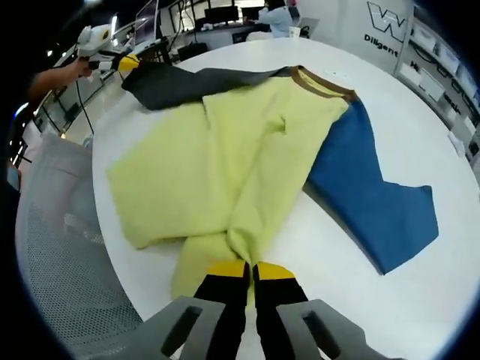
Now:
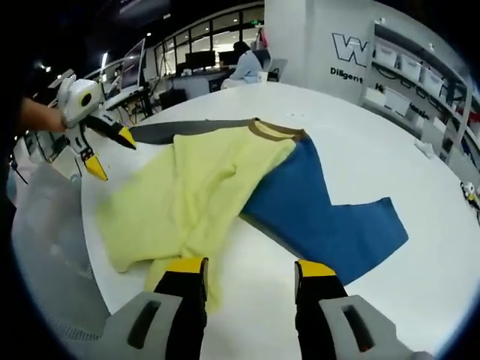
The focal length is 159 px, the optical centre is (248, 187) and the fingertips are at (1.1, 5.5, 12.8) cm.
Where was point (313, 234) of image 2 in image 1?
[365, 210]
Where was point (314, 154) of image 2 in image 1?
[366, 120]
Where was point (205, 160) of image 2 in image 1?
[243, 111]
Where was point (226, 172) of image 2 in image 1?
[275, 125]
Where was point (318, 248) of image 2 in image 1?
[367, 227]
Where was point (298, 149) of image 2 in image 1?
[350, 112]
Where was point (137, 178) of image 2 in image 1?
[160, 131]
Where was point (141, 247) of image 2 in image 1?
[168, 221]
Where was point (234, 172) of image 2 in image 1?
[283, 127]
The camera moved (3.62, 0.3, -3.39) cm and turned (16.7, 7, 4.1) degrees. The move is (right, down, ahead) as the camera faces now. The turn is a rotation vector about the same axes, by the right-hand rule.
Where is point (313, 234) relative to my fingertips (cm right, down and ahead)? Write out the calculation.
Same point in image 1: (365, 210)
Lens distortion: too large to triangulate
Estimated depth ≈ 17.2 cm
Right of the camera ≈ 7.7 cm
Down from the camera ≈ 5.5 cm
Offset = (right, down, depth) - fingertips = (7.7, 5.5, 17.2) - (1.1, 5.5, 12.8) = (6.6, 0.0, 4.4) cm
Between the fingers? no
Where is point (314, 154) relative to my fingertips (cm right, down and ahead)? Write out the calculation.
Same point in image 1: (366, 120)
Lens distortion: too large to triangulate
Estimated depth ≈ 27.6 cm
Right of the camera ≈ 12.4 cm
Down from the camera ≈ -6.2 cm
Offset = (right, down, depth) - fingertips = (12.4, -6.2, 27.6) - (1.1, 5.5, 12.8) = (11.3, -11.7, 14.8) cm
Between the fingers? no
